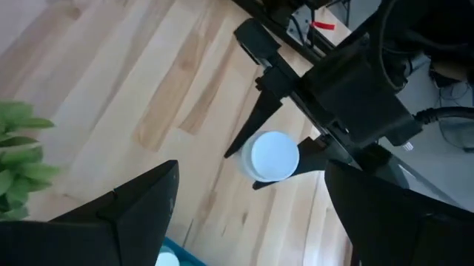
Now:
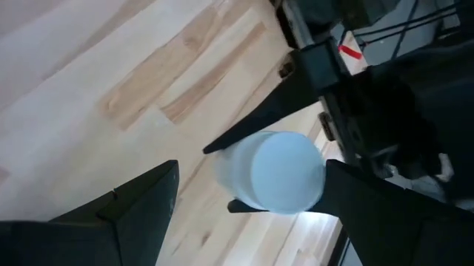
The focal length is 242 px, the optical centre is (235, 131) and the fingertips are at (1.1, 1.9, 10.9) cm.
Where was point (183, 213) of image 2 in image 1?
[220, 203]
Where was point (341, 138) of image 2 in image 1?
[312, 115]
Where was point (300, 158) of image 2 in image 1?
[281, 146]
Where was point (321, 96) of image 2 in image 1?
[288, 96]
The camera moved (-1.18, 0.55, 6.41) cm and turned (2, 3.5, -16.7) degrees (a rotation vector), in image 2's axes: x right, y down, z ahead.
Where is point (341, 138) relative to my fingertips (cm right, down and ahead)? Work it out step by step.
Same point in image 1: (312, 115)
Lens distortion: small
Without the rotation = (312, 115) rotated by (-2, -3.5, 16.7) degrees = (296, 144)
Parallax in x = 296 - 341 = -45 px
Pixels from centre = 296 - 235 = 61 px
Depth = (focal length · move right - pixels from centre · move ahead) / parallax = (242 · (-1.18) - 61 · 6.41) / (-45) = (-285.56 - 391.01) / (-45) = -676.57 / (-45) = 15.0 cm
Right of the camera = (x - centre x) · depth / focal length = (341 - 235) · 15.0 / 242 = 6.6 cm
Down from the camera = (y - centre y) · depth / focal length = (138 - 131) · 15.0 / 242 = 0.4 cm
From the fingertips = (right, down, depth) - fingertips = (6.6, 0.4, 15.0) - (1.1, 1.9, 10.9) = (5.5, -1.5, 4.1) cm
If I closed now, would that point be between the fingertips? no
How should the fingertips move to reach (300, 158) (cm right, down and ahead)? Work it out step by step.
Same point in image 1: (281, 146)
Lens distortion: small
Without the rotation = (281, 146) rotated by (-2, -3.5, 16.7) degrees = (259, 165)
Parallax in x = 259 - 300 = -41 px
Pixels from centre = 259 - 235 = 24 px
Depth = (focal length · move right - pixels from centre · move ahead) / parallax = (242 · (-1.18) - 24 · 6.41) / (-41) = (-285.56 - 153.84) / (-41) = -439.4 / (-41) = 10.7 cm
Right of the camera = (x - centre x) · depth / focal length = (300 - 235) · 10.7 / 242 = 2.9 cm
Down from the camera = (y - centre y) · depth / focal length = (158 - 131) · 10.7 / 242 = 1.2 cm
From the fingertips = (right, down, depth) - fingertips = (2.9, 1.2, 10.7) - (1.1, 1.9, 10.9) = (1.8, -0.7, -0.2) cm
If I closed now, would that point be between the fingertips? yes
